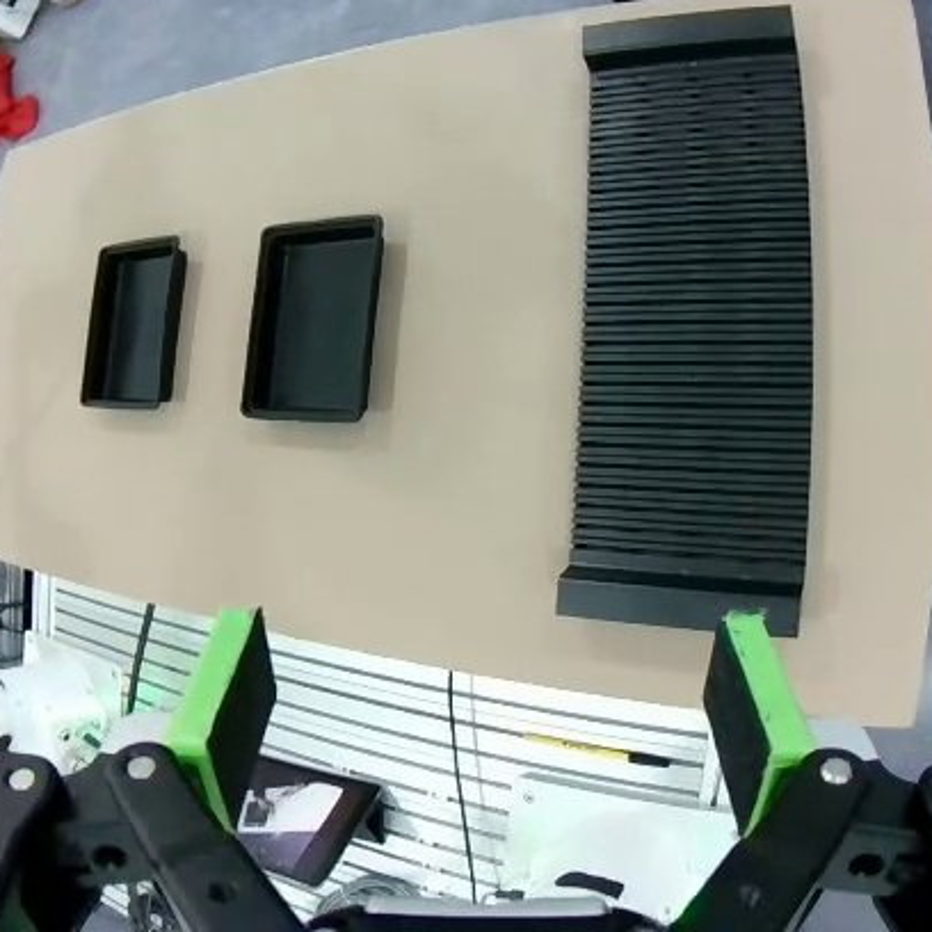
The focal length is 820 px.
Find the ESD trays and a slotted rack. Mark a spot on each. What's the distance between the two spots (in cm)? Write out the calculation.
ESD trays: pixel (316, 318), depth: about 77.3 cm
Slotted rack: pixel (691, 314), depth: about 60.1 cm
Gap across the image: about 31.6 cm
Depth gap = 77.3 - 60.1 = 17.2 cm
Total distance = sqrt(gap across the image^2 + depth gap^2) = sqrt(31.6^2 + 17.2^2) = 36.0 cm
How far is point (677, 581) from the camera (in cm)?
56.8
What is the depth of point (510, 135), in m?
0.709
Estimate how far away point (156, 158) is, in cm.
90.6
